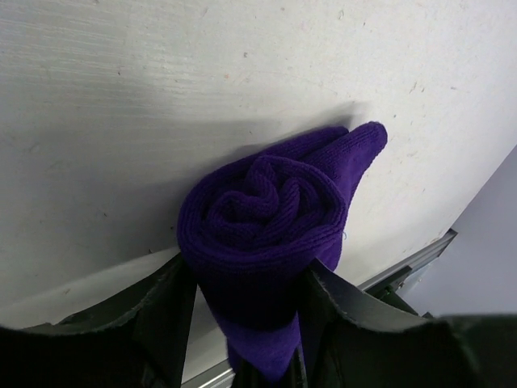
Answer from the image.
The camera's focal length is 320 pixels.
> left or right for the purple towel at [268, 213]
Pretty sure it's right.
